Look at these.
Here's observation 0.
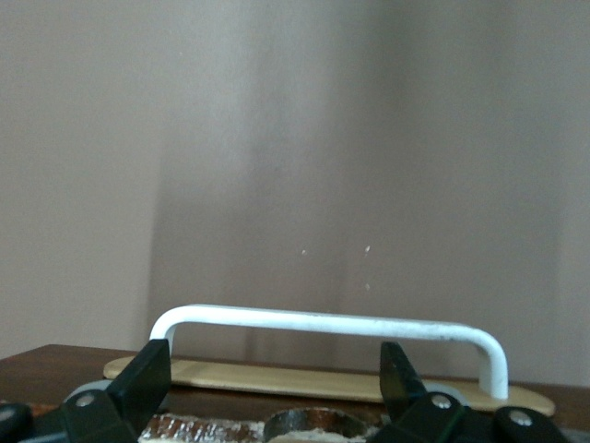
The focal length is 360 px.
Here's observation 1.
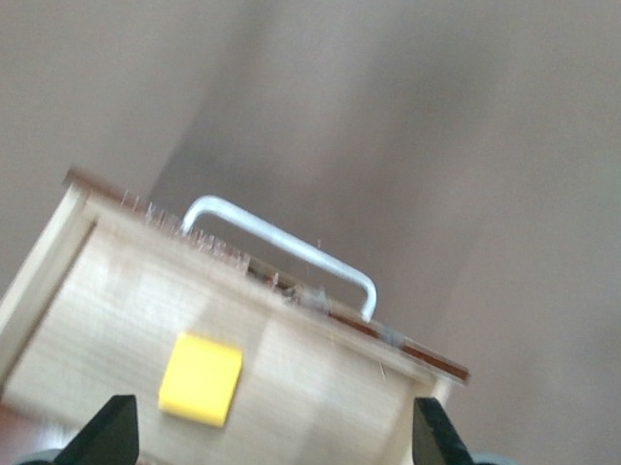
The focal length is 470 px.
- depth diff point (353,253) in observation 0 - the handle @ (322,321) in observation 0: 13.2 cm
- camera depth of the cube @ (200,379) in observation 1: 33.8 cm
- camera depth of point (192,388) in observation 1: 33.5 cm
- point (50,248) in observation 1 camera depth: 33.0 cm
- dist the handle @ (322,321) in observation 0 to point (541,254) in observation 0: 23.8 cm
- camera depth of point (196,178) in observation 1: 51.8 cm
